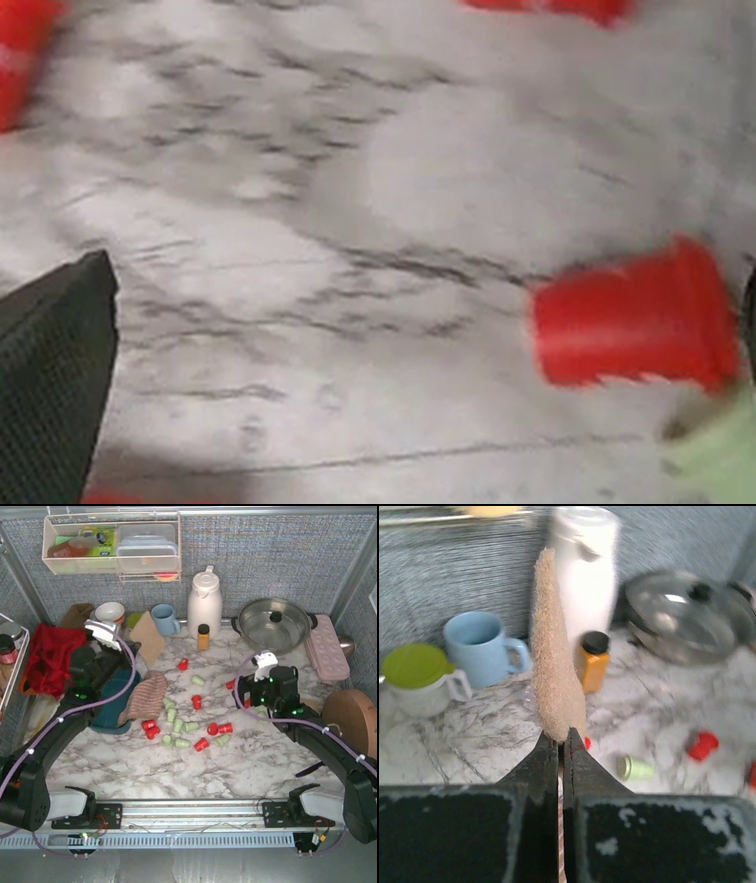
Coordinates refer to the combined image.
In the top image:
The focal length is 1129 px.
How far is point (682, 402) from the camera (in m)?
0.271
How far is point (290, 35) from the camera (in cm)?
30.2
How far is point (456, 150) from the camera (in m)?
0.291
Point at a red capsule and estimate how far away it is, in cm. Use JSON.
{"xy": [634, 319], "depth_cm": 24.9}
